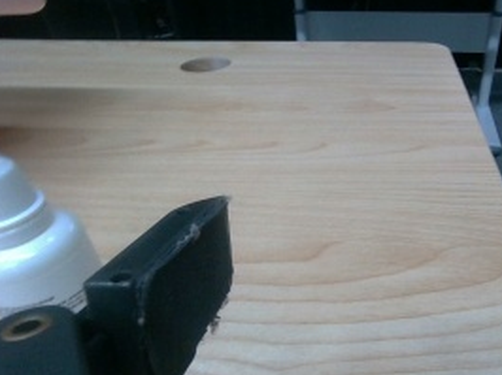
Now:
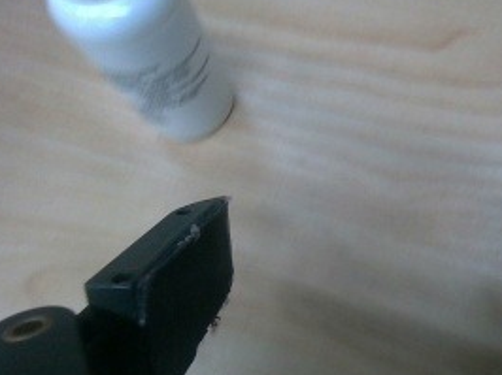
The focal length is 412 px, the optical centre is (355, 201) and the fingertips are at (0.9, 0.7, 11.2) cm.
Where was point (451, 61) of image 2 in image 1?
[323, 266]
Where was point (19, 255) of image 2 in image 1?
out of view
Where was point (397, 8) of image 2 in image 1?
[275, 235]
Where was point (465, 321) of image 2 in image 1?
out of view
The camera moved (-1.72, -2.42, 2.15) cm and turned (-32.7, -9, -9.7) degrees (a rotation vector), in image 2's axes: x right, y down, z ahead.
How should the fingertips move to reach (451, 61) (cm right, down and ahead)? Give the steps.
Match in image 1: (323, 266)
Lens distortion: small
Without the rotation = (323, 266) rotated by (32.7, 9, 9.7) degrees = (400, 19)
Shift in x = 400 - 451 = -51 px
Pixels from centre = 400 - 355 = 45 px
Depth = (focal length * move right - pixels from centre * move ahead) / shift = (412 * (-1.72) - 45 * 2.15) / (-51) = (-708.64 - 96.75) / (-51) = -805.39 / (-51) = 15.8 cm
Right of the camera = (x - centre x) * depth / focal length = (451 - 355) * 15.8 / 412 = 3.7 cm
Down from the camera = (y - centre y) * depth / focal length = (61 - 201) * 15.8 / 412 = -5.4 cm
Offset = (right, down, depth) - fingertips = (3.7, -5.4, 15.8) - (0.9, 0.7, 11.2) = (2.8, -6.1, 4.6) cm
Between the fingers? no
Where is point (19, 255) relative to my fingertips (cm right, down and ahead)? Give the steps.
Match in image 1: out of view, so can't triangulate
Estimated depth ~ 12.6 cm
Right of the camera = (x - centre x) * depth / focal length = (19 - 355) * 12.6 / 412 = -10.3 cm
Down from the camera = (y - centre y) * depth / focal length = (255 - 201) * 12.6 / 412 = 1.7 cm
Offset = (right, down, depth) - fingertips = (-10.3, 1.7, 12.6) - (0.9, 0.7, 11.2) = (-11.2, 1.0, 1.4) cm
Between the fingers? no
